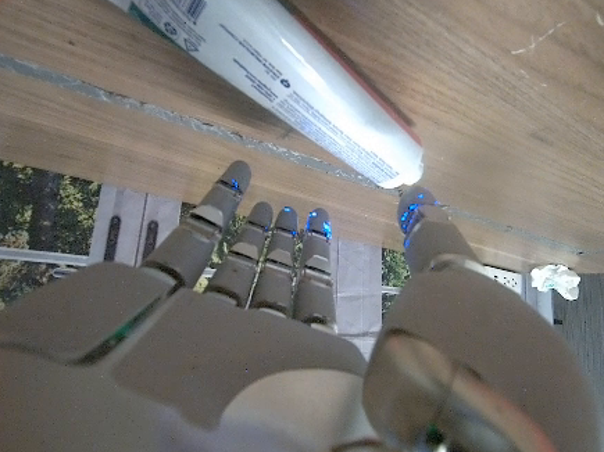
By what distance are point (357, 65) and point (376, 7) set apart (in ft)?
0.10

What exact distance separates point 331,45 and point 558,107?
4.78 inches

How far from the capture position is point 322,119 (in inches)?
5.76

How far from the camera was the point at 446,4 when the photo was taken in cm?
11.4

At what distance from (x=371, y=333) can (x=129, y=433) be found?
570 millimetres

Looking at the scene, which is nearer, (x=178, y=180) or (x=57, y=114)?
(x=57, y=114)

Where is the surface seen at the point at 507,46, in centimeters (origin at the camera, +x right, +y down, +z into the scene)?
(8.5, -6.9, 12.6)

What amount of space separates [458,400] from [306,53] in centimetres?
12.3

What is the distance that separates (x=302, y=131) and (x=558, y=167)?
19.0 cm

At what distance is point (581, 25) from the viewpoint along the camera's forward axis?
0.11m

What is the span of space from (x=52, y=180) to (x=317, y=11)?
0.44m

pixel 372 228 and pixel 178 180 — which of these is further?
pixel 372 228

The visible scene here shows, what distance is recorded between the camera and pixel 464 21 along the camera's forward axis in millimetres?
119

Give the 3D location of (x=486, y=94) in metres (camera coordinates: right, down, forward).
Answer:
(0.094, -0.062, 0.155)

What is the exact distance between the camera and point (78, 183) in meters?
0.43

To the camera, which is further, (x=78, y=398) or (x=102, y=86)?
(x=102, y=86)

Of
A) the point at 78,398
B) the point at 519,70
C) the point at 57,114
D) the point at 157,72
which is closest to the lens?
the point at 78,398

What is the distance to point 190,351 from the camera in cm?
6.2

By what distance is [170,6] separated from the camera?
0.12 meters

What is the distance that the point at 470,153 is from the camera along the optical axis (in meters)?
0.21

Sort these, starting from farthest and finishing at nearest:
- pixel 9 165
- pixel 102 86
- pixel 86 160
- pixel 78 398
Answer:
pixel 9 165
pixel 86 160
pixel 102 86
pixel 78 398

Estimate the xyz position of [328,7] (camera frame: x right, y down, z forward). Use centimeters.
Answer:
(1.1, -7.9, 12.5)

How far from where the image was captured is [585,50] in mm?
121
